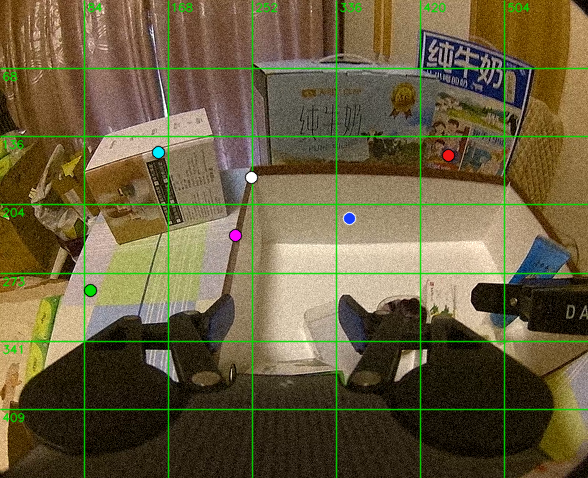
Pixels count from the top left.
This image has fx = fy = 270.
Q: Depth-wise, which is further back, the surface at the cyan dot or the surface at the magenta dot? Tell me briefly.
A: The surface at the cyan dot sits farther back.
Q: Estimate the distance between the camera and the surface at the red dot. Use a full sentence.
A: The camera is 44.9 centimetres from the surface at the red dot.
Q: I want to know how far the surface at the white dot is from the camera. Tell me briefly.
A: 27.1 centimetres from the camera.
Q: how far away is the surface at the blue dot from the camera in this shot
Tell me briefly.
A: Approximately 32.4 centimetres.
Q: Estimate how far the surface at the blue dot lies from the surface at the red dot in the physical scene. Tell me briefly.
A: That's roughly 29.9 centimetres.
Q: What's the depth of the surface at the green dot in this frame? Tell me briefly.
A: Maybe 29.9 centimetres.
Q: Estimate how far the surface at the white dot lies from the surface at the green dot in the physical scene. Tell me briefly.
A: About 27.0 centimetres, straight-line.
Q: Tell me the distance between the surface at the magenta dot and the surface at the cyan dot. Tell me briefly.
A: They're about 17.7 centimetres apart.
